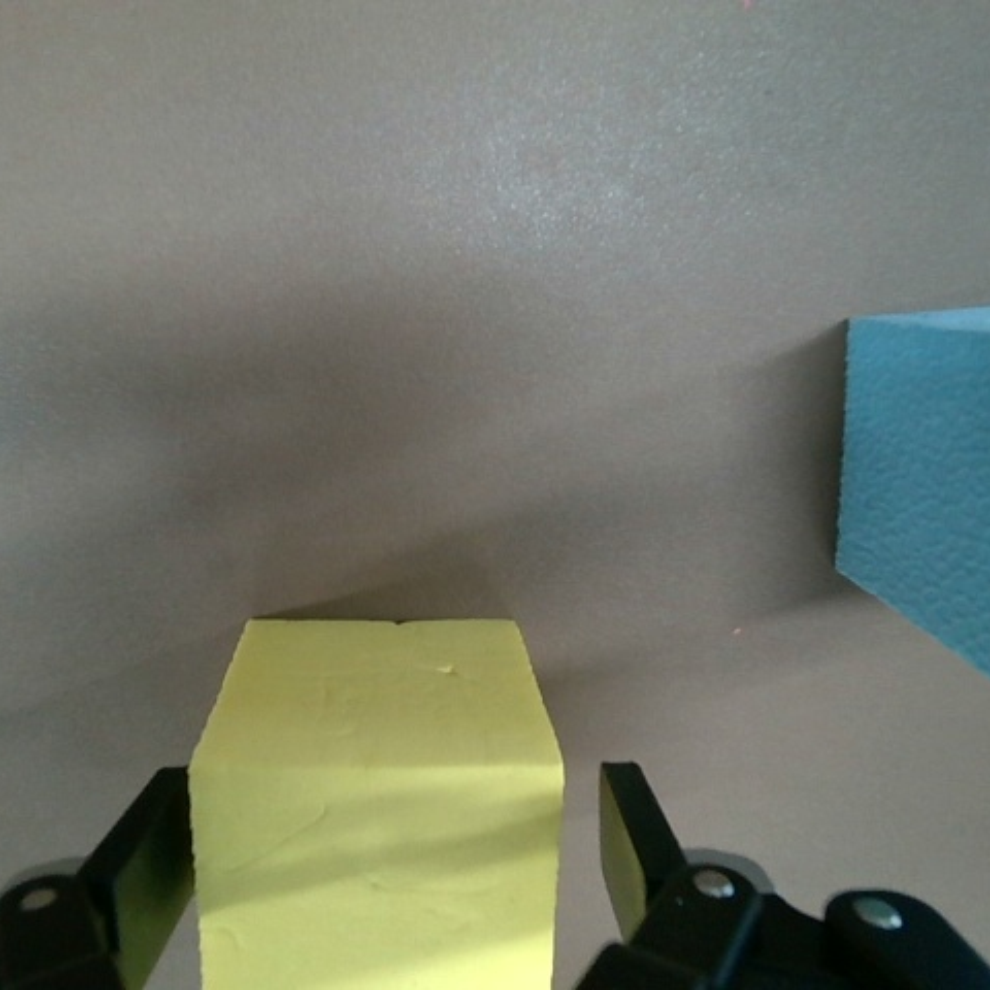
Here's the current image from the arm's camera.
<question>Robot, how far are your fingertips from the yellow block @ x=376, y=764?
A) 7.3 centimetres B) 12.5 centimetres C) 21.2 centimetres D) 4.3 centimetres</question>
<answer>D)</answer>
